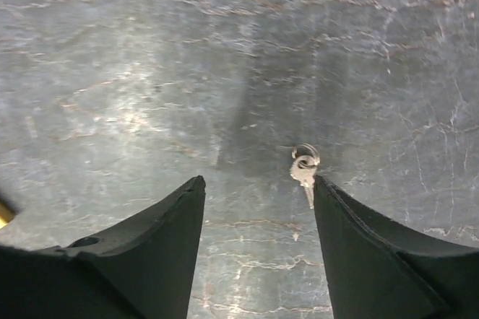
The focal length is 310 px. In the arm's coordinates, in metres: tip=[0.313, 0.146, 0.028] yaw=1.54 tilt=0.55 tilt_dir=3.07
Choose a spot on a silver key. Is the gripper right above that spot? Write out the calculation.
Silver key: pixel (304, 164)
Going straight down, the gripper lands at: (258, 165)
Gap right in the image ≈ 0.025 m
Gap up in the image ≈ 0.001 m
Image right, in the arm's axes = (cos(yaw), sin(yaw)) = (cos(1.54), sin(1.54)) = (0.031, 1.000)
Image up, in the arm's axes = (-sin(yaw), cos(yaw)) = (-1.000, 0.031)
Move = gap right · image right + gap up · image up = 0.025 · (0.031, 1.000) + 0.001 · (-1.000, 0.031) = (0.000, 0.025) m
Goal = tip + move = (0.313, 0.146) + (0.000, 0.025) = (0.313, 0.171) m
Length of the move = √(0.000² + 0.025²) = 0.025 m
Lined up (within 0.02 m)? 0.025 ≥ 0.02, so no
